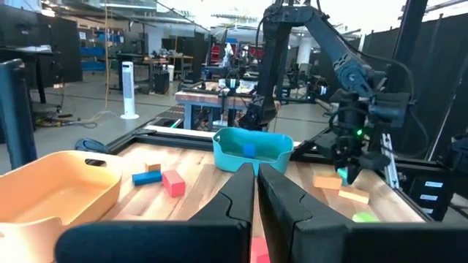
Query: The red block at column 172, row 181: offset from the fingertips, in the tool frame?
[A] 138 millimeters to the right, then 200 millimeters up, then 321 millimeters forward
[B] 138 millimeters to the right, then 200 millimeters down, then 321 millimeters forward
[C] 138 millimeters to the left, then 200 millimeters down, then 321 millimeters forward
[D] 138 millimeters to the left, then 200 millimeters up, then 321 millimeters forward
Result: C
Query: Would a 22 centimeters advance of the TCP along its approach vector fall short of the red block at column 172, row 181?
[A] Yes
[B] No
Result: A
